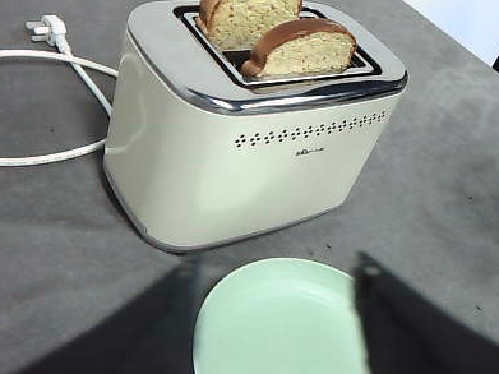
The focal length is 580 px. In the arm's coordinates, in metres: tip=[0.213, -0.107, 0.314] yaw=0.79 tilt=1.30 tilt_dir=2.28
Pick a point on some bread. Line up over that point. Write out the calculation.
Bread: pixel (250, 8)
Going straight down, the gripper lands: below the picture
Error right in the picture ≈ 0.002 m
Error up in the picture ≈ 0.378 m
Picture right, in the arm's axes = (cos(yaw), sin(yaw)) = (cos(0.79), sin(0.79)) = (0.704, 0.710)
Picture up, in the arm's axes = (-sin(yaw), cos(yaw)) = (-0.710, 0.704)
Move = error right × picture right + error up × picture up = 0.002 × (0.704, 0.710) + 0.378 × (-0.710, 0.704) = (-0.267, 0.268) m
Target = tip + move = (0.213, -0.107) + (-0.267, 0.268) = (-0.054, 0.161) m
Length of the move = √((-0.267)² + 0.268²) = 0.378 m
Lined up before the move (within 0.02 m)? 0.378 ≥ 0.02, so no
